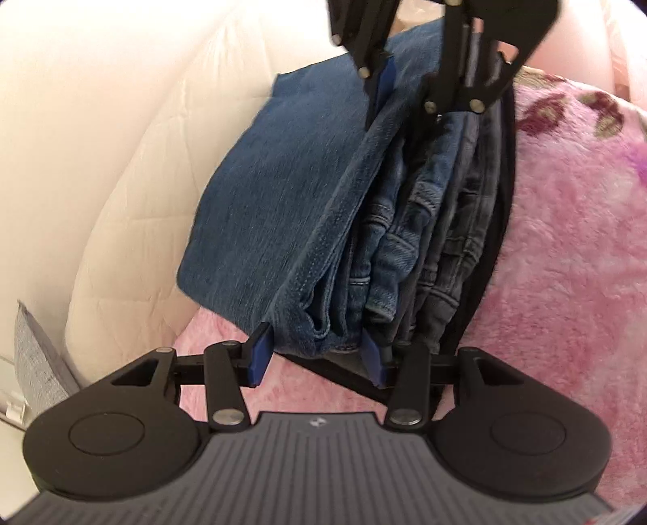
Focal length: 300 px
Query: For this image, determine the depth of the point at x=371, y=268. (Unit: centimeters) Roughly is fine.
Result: 13 centimeters
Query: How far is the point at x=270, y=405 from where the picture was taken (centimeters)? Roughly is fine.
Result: 31 centimeters
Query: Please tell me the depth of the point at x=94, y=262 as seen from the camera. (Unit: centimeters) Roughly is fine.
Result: 51 centimeters
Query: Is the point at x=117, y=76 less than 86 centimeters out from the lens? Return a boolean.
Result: true
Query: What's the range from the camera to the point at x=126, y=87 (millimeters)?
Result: 420 millimeters
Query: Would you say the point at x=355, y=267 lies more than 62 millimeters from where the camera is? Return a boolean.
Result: true
